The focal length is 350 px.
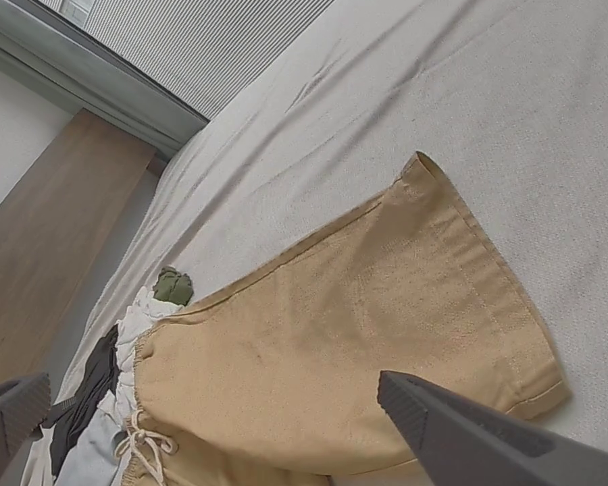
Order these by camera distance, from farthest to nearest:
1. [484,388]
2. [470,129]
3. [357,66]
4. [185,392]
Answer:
[357,66] > [185,392] > [470,129] > [484,388]

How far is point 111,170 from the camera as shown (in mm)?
1248

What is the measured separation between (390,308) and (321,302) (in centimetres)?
7.8

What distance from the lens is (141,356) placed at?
0.452m

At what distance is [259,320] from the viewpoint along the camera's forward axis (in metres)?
0.400

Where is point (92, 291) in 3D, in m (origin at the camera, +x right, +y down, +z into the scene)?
(-0.718, 0.187, 1.061)

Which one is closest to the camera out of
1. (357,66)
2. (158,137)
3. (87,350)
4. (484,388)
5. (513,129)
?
(484,388)

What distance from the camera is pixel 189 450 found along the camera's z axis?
34.9 cm

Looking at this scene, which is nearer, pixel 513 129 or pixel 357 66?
pixel 513 129

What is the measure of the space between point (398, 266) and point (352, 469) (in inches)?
6.12

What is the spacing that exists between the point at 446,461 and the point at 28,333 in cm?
117.8

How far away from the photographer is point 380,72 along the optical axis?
47.1cm

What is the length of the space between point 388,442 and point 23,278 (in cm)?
115.7

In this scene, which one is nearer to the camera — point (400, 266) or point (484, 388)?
point (484, 388)

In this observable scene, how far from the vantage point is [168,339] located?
448 millimetres

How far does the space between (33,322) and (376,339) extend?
107.4 centimetres

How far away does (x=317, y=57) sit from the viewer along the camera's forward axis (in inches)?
28.25

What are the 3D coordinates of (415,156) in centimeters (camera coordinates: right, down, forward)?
(10.0, -7.3, 30.6)

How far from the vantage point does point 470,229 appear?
261mm

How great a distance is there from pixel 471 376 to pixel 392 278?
116 millimetres

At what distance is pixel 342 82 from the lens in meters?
0.550

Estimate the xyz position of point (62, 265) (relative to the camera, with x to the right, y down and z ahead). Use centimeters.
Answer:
(-79.7, 9.5, 99.2)

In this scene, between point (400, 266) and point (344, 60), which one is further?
point (344, 60)
